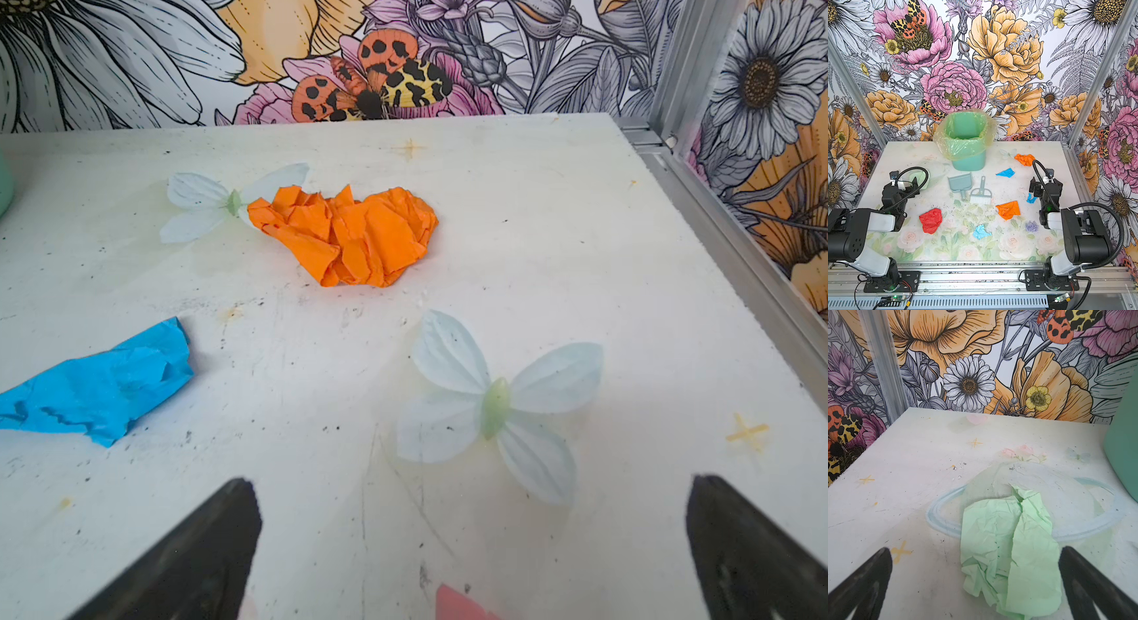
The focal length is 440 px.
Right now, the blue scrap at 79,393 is 0.22 m from the gripper tips.
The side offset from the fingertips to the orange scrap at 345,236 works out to 0.08 m left.
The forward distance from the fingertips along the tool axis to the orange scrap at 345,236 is 0.20 m.
